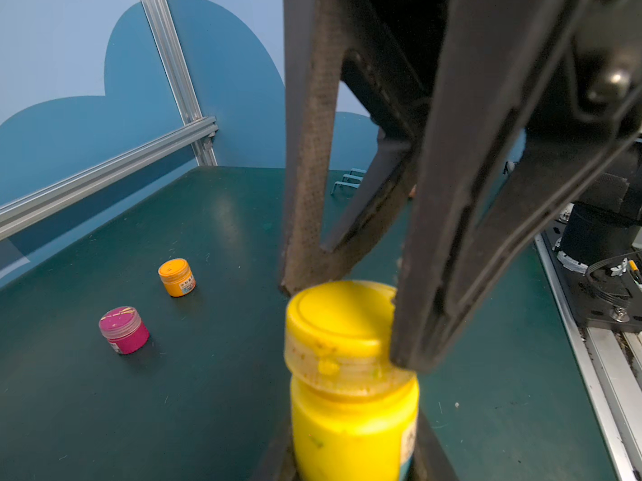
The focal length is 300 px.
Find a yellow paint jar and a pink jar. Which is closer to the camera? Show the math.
Yellow paint jar: at (331, 309), depth ≈ 7.3 cm
Pink jar: at (124, 330), depth ≈ 29.1 cm
Comparison: 7.3 < 29.1
Answer: yellow paint jar
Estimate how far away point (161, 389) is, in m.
0.274
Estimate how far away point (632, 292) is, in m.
0.319
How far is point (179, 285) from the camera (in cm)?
36.0
